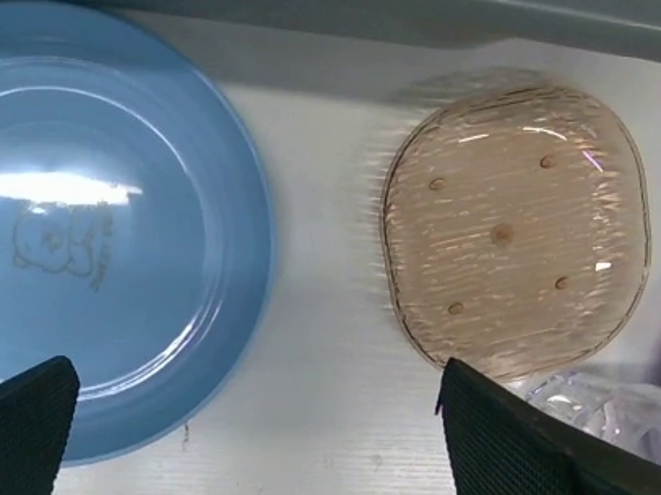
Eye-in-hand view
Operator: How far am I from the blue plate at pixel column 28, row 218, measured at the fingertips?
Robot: 18.5 cm.
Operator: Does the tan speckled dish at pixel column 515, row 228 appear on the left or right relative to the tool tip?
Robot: Right.
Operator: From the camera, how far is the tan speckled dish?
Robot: 33.3 cm.
